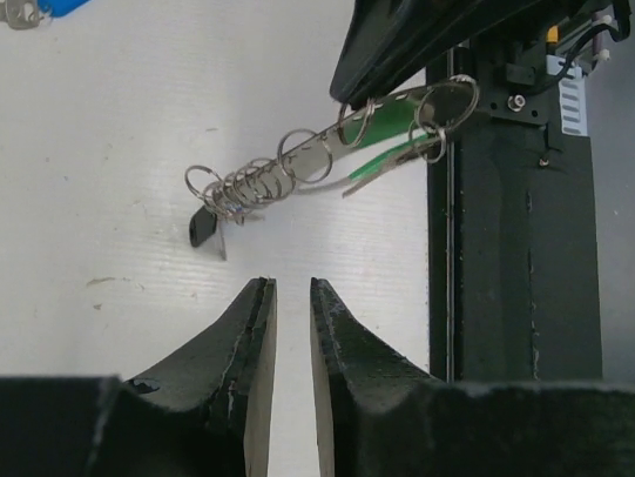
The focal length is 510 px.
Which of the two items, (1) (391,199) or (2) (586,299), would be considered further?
(2) (586,299)

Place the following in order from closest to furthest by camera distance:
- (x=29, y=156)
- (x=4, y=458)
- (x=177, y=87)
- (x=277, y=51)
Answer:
(x=4, y=458) < (x=29, y=156) < (x=177, y=87) < (x=277, y=51)

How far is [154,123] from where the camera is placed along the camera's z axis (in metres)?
0.346

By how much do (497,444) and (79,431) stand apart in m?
0.026

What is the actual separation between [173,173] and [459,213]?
0.224m

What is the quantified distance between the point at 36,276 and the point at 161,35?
0.186 m

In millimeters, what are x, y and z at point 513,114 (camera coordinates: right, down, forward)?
(164, -104, 430)

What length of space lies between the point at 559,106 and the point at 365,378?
0.447 meters

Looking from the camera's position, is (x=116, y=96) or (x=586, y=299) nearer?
(x=116, y=96)

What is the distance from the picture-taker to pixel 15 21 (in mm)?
329

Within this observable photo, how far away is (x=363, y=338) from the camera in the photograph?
9.8cm

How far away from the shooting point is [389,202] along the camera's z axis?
389 mm

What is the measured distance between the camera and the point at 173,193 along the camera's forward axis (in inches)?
13.51

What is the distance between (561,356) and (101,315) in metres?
0.347

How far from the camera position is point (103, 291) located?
1.054 feet

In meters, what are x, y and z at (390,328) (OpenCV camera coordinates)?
(0.052, 0.065, 0.374)

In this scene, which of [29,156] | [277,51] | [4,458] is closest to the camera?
[4,458]

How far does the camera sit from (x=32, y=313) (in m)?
0.307

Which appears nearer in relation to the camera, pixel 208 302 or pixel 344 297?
pixel 208 302

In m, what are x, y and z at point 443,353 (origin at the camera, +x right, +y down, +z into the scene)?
(0.093, 0.085, 0.385)

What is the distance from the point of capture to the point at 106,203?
330mm

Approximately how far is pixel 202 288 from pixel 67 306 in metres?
0.084

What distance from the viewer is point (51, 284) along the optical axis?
1.027 feet
